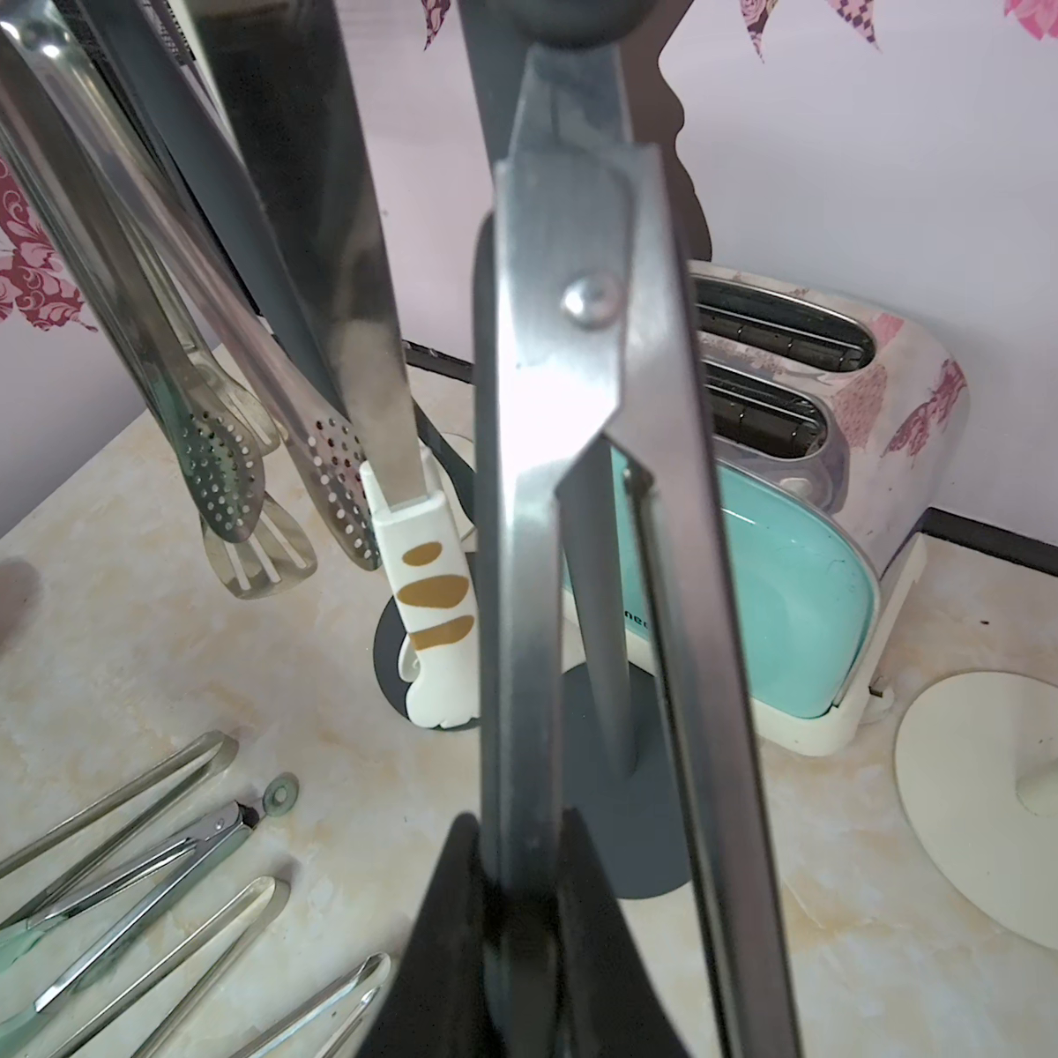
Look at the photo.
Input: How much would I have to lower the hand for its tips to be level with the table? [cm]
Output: 30.5 centimeters
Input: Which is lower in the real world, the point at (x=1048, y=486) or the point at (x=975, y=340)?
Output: The point at (x=1048, y=486)
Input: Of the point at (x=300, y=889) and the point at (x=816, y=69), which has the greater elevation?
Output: The point at (x=816, y=69)
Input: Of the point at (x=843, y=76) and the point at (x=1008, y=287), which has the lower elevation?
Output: The point at (x=1008, y=287)
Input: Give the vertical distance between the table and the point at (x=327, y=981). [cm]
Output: 0.0 centimeters
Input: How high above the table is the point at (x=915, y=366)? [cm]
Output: 18.6 centimeters
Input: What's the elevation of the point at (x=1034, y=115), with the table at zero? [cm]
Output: 24.0 centimeters
